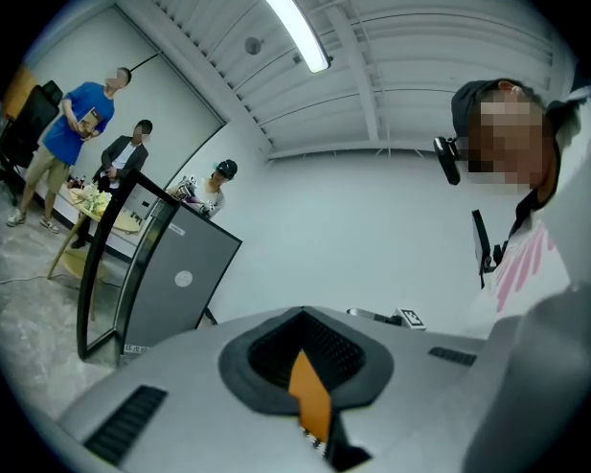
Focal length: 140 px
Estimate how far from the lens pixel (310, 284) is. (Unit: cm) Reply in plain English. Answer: Pixel (310, 284) is at a depth of 119.7 cm.
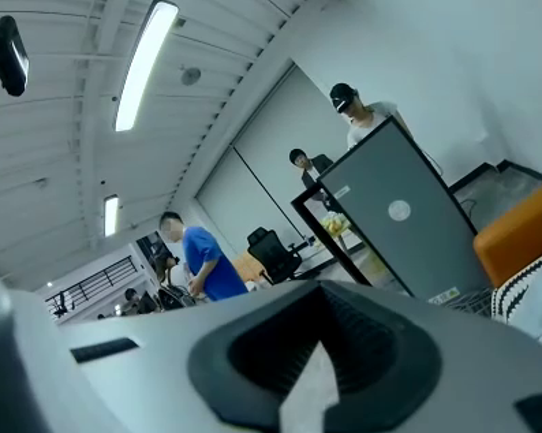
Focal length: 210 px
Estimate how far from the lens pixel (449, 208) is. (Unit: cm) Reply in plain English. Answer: Pixel (449, 208) is at a depth of 51.4 cm.
